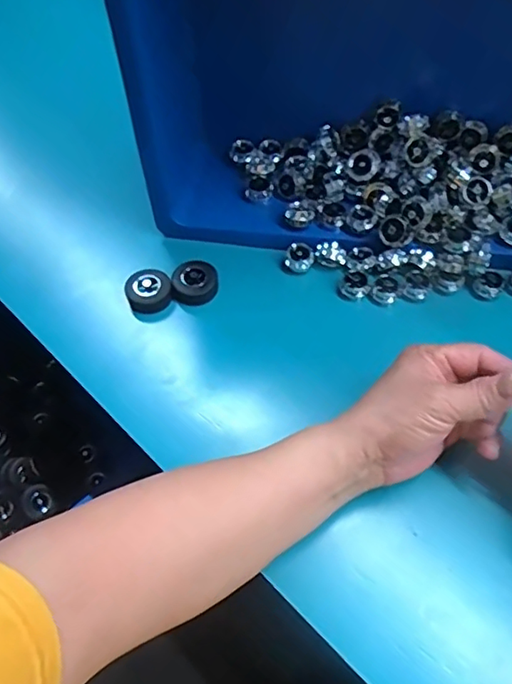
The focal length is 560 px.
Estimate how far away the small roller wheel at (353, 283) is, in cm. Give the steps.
Opposite edges: (337, 288), (369, 288)
Physical size ≈ 2.6 cm
Size in the image = 369 - 337 = 32 px
Depth = focal length * physical size / size in the image = 560 * 2.6 / 32 = 45.5 cm
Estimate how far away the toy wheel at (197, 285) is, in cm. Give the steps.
Opposite edges: (170, 283), (218, 283)
Physical size ≈ 3.9 cm
Size in the image = 218 - 170 = 48 px
Depth = focal length * physical size / size in the image = 560 * 3.9 / 48 = 45.5 cm
